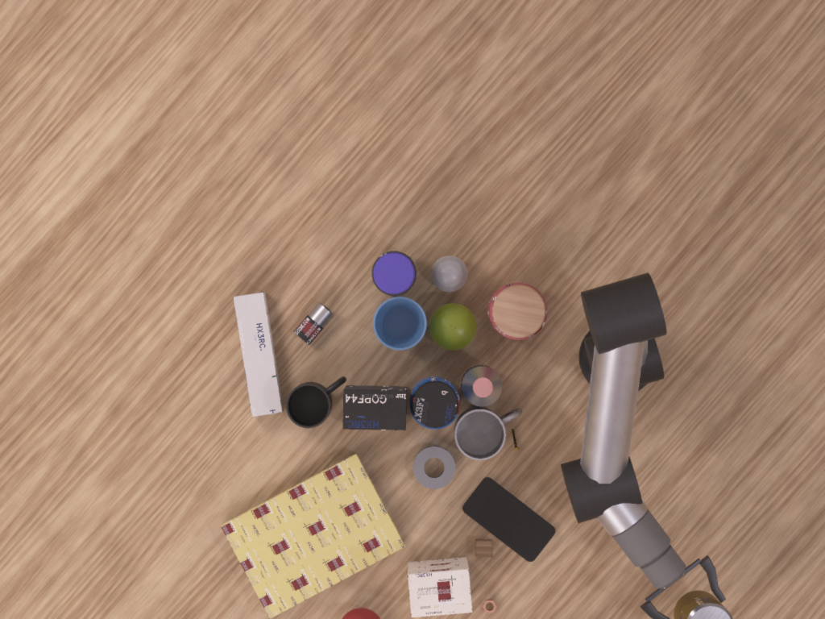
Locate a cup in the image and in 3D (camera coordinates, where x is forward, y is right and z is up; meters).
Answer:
(400, 323), at (3.743, -0.020, -0.022)

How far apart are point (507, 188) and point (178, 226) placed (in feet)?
1.706

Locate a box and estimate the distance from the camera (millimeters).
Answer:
[439,587], 3580 millimeters

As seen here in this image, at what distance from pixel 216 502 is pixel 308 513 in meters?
0.152

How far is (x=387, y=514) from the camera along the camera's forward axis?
3714mm

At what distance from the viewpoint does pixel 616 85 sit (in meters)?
3.747

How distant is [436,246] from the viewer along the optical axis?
12.294 feet

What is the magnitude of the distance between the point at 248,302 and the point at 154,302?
156mm

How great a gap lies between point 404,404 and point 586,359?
0.319 metres

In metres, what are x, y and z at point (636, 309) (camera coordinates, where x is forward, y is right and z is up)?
(3.355, 0.316, -0.001)

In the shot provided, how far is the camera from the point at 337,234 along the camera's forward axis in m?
3.747

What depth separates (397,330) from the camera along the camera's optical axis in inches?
147.38

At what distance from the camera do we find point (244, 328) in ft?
12.167

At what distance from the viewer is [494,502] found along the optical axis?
3.740 meters

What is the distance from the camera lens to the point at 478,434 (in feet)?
12.283

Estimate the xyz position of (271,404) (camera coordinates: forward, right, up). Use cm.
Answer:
(370.9, -21.9, -14.7)
